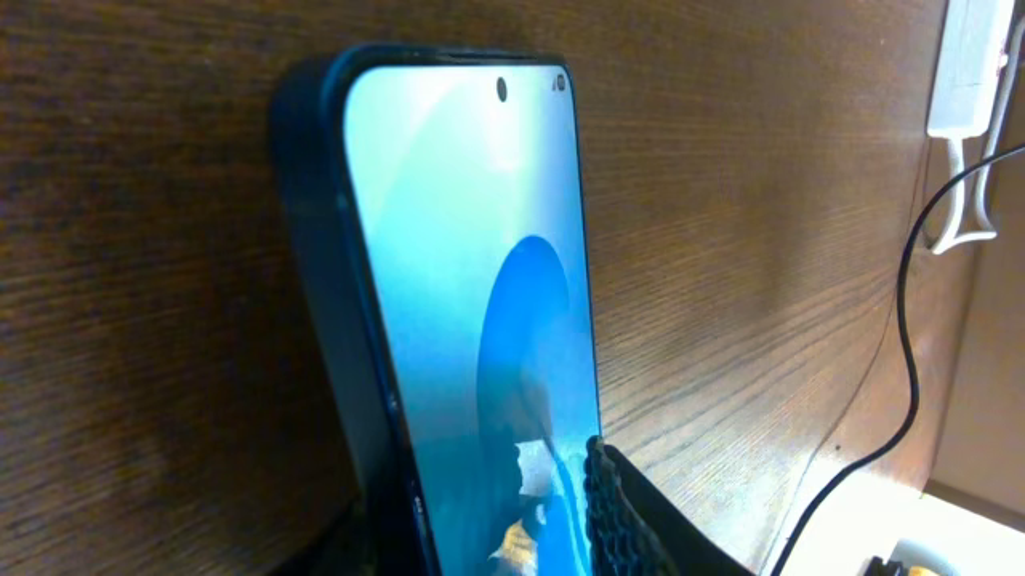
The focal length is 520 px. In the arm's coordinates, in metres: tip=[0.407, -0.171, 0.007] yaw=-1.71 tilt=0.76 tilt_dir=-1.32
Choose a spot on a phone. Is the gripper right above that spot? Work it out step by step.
Phone: pixel (425, 133)
Where the gripper would land: (509, 472)
Error right in the image: about -0.018 m
Error up in the image: about 0.058 m
Image right, in the arm's axes = (cos(yaw), sin(yaw)) = (cos(-1.71), sin(-1.71)) = (-0.139, -0.990)
Image up, in the arm's axes = (-sin(yaw), cos(yaw)) = (0.990, -0.139)
Move = error right * image right + error up * image up = -0.018 * (-0.139, -0.990) + 0.058 * (0.990, -0.139) = (0.060, 0.010) m
New position = tip + move = (0.407, -0.171) + (0.060, 0.010) = (0.467, -0.161) m
Distance to move = sqrt(0.060^2 + 0.010^2) = 0.061 m
Lined up (within 0.02 m)? 0.061 >= 0.02, so no
